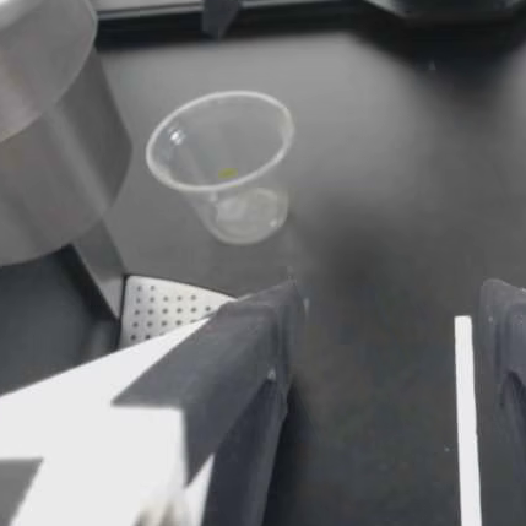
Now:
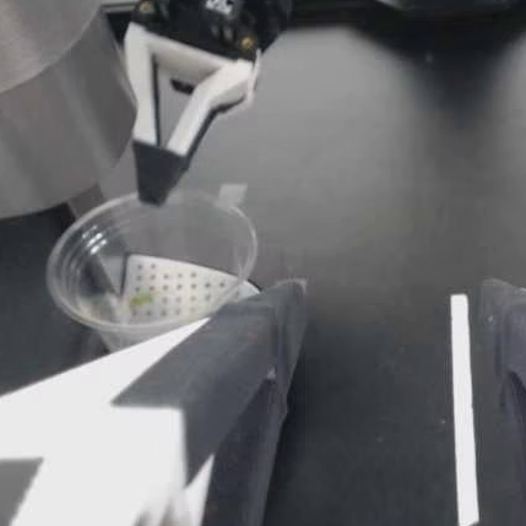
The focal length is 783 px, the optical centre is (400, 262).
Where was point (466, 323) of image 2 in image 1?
[470, 342]
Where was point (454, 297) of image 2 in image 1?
[458, 317]
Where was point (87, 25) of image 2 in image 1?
[79, 69]
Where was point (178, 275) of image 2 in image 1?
[177, 297]
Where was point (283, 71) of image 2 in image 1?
[285, 80]
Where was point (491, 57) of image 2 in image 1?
[494, 64]
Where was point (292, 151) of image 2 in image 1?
[294, 164]
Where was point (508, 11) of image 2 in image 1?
[511, 16]
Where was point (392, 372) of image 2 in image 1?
[396, 393]
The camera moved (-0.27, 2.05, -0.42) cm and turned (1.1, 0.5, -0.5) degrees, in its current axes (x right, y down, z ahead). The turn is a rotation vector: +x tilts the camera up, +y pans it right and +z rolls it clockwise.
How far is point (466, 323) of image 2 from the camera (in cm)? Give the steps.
Match in image 1: (470, 342)
Lens distortion: small
With the camera's turn undone = (470, 342) rotated by (-1.1, -0.5, 0.5) degrees = (462, 358)
Disparity in y = 358 − 323 = 35 px
Pixels from centre = 358 − 262 = 96 px
Depth = (focal length × move down − pixels from centre × move ahead) / disparity = (783 × 2.05 − 96 × (-0.42)) / 35 = (1605.15 − (-40.32)) / 35 = 1645.47 / 35 = 47.0 cm
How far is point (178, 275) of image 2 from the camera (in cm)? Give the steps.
Match in image 1: (177, 297)
Lens distortion: small
With the camera's turn undone = (177, 297) rotated by (-1.1, -0.5, 0.5) degrees = (169, 310)
Disparity in y = 310 − 275 = 35 px
Pixels from centre = 310 − 262 = 48 px
Depth = (focal length × move down − pixels from centre × move ahead) / disparity = (783 × 2.05 − 48 × (-0.42)) / 35 = (1605.15 − (-20.16)) / 35 = 1625.31 / 35 = 46.4 cm
